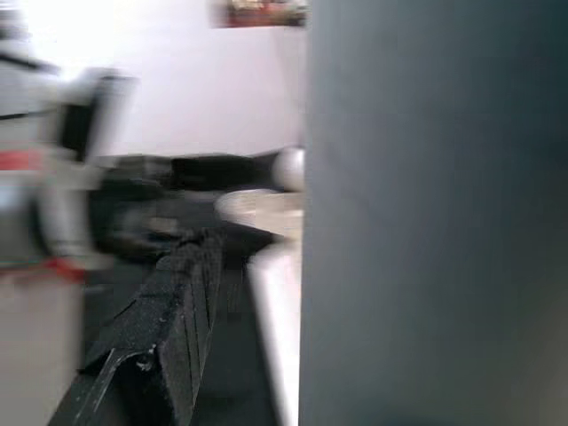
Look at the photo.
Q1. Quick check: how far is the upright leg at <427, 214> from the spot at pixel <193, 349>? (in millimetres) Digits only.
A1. 55

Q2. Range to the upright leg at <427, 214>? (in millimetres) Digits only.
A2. 65

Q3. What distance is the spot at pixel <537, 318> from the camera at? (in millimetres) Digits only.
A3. 78

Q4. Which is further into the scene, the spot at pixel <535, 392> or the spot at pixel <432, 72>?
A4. spot at pixel <432, 72>

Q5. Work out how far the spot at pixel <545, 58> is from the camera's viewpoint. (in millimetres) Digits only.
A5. 74

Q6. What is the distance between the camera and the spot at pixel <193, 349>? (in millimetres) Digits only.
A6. 77

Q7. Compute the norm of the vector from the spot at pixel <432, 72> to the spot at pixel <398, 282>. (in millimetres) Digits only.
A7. 54

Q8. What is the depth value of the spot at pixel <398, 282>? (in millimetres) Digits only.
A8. 69

